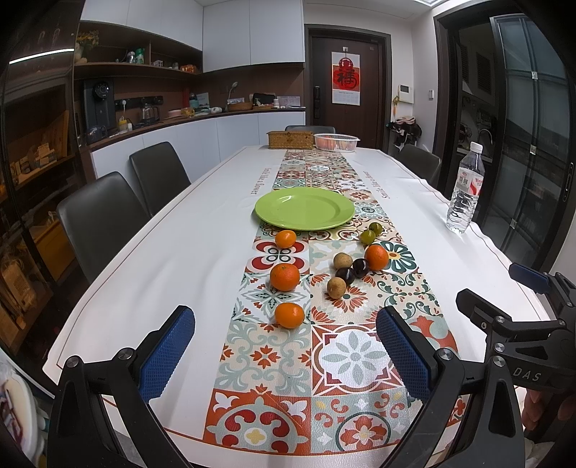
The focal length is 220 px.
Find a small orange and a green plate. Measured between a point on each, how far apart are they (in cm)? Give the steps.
Small orange: pixel (288, 314), depth ≈ 24.1 cm
Green plate: pixel (298, 208), depth ≈ 50.5 cm
Gap in the image plane ≈ 16.3 cm
Depth gap = 50.5 - 24.1 = 26.4 cm
Distance = √(gap in the image plane² + depth gap²) = √(16.3² + 26.4²) = 31.0 cm
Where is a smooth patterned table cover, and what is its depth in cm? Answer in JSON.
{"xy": [255, 392], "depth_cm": 18.4}
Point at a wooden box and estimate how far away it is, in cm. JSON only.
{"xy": [279, 140], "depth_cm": 116.1}
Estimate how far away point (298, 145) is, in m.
1.163
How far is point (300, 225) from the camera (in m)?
0.423
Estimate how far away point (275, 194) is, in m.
0.543
